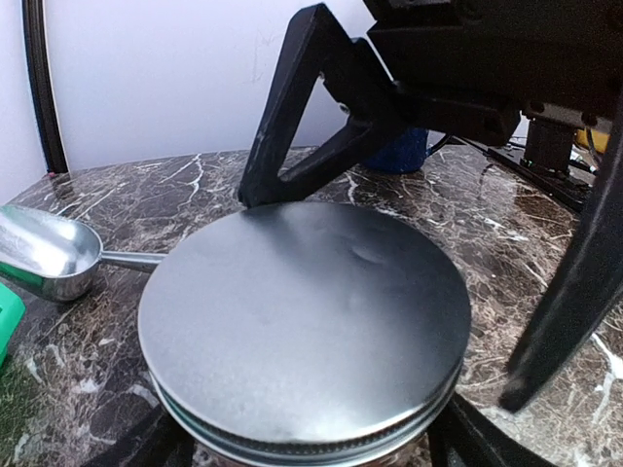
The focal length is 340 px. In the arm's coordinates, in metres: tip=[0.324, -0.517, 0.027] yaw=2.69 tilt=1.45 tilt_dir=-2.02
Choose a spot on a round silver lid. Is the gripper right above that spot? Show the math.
Round silver lid: pixel (302, 323)
Spot straight below the gripper: (312, 411)
Gap right in the image ≈ -0.002 m
Gap up in the image ≈ -0.001 m
Image right, in the arm's axes = (cos(yaw), sin(yaw)) = (cos(2.69), sin(2.69)) = (-0.900, 0.436)
Image up, in the arm's axes = (-sin(yaw), cos(yaw)) = (-0.436, -0.900)
Move = gap right * image right + gap up * image up = -0.002 * (-0.900, 0.436) + (-0.001) * (-0.436, -0.900) = (0.002, 0.000) m
Target = tip + move = (0.324, -0.517) + (0.002, 0.000) = (0.326, -0.517) m
Distance to move = sqrt(0.002^2 + 0.000^2) = 0.002 m
Lined up (within 0.02 m)? 0.002 < 0.02, so yes
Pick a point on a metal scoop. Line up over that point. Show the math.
Metal scoop: pixel (53, 253)
Spot straight below the gripper: (312, 411)
Gap right in the image ≈ -0.167 m
Gap up in the image ≈ 0.091 m
Image right, in the arm's axes = (cos(yaw), sin(yaw)) = (cos(2.69), sin(2.69)) = (-0.900, 0.436)
Image up, in the arm's axes = (-sin(yaw), cos(yaw)) = (-0.436, -0.900)
Move = gap right * image right + gap up * image up = -0.167 * (-0.900, 0.436) + 0.091 * (-0.436, -0.900) = (0.111, -0.155) m
Target = tip + move = (0.324, -0.517) + (0.111, -0.155) = (0.435, -0.672) m
Distance to move = sqrt(0.111^2 + (-0.155)^2) = 0.191 m
Lined up before moving (within 0.02 m)? 0.191 >= 0.02, so no
